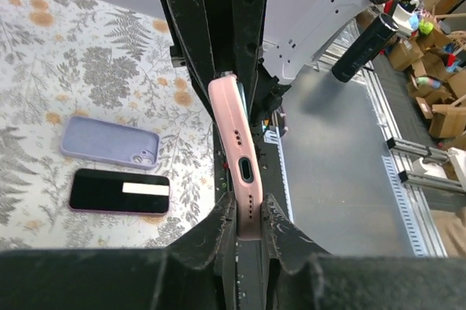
Q1. how much to nudge the hand left or right for the pink case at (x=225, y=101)
Reply in plain English.
A1. 0.9 centimetres left or so.

Q2. I need to line up with the phone at (x=98, y=190). How far sideways? Reply in plain English.
A2. 23.7 centimetres left.

Q3. How far ahead along the tool axis is the phone at (x=98, y=190) from the TCP? Reply in plain English.
A3. Close to 18.8 centimetres.

